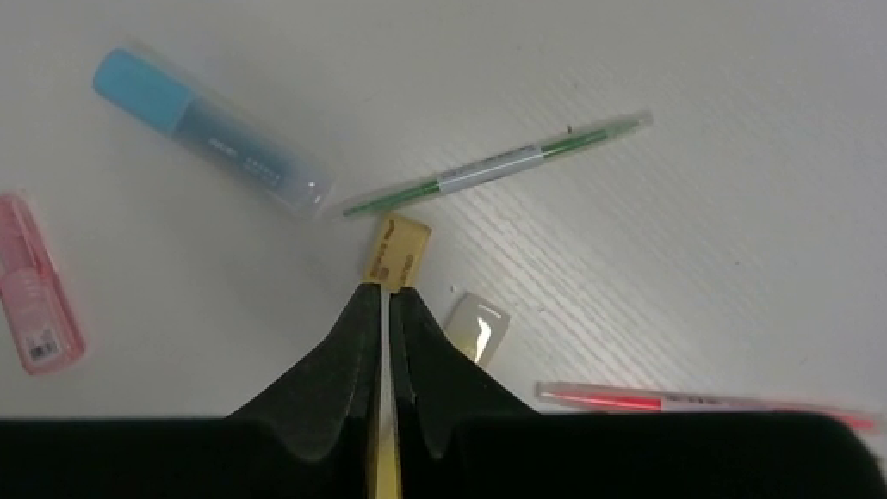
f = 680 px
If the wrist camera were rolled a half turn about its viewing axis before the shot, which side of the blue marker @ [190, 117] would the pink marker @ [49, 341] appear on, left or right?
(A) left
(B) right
(B)
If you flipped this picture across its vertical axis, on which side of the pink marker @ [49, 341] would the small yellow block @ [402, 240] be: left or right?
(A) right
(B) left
(B)
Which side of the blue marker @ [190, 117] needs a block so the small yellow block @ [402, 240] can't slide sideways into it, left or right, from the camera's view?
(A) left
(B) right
(B)
